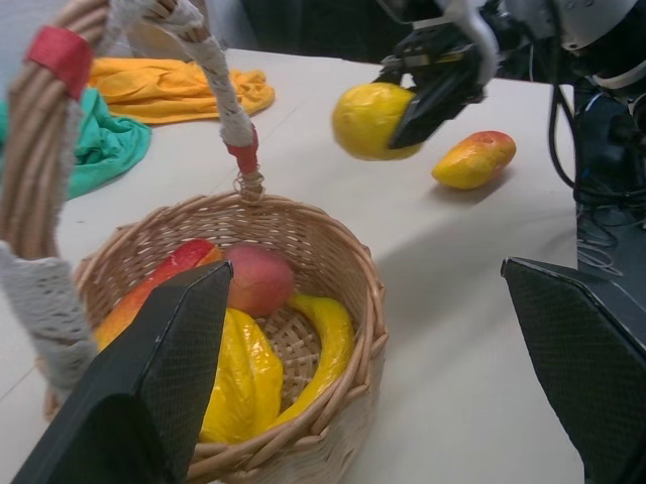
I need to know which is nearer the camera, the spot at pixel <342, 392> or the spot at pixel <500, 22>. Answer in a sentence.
The spot at pixel <342, 392> sits closer.

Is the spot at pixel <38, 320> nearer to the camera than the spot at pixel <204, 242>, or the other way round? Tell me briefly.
Looks like the spot at pixel <38, 320>.

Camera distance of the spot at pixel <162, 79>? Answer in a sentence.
I'd estimate 662 mm.

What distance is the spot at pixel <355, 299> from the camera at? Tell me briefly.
Estimated at 283 mm.

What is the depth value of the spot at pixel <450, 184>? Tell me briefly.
Depth: 452 mm.

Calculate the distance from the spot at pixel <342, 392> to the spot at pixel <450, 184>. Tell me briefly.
Approximately 332 mm.

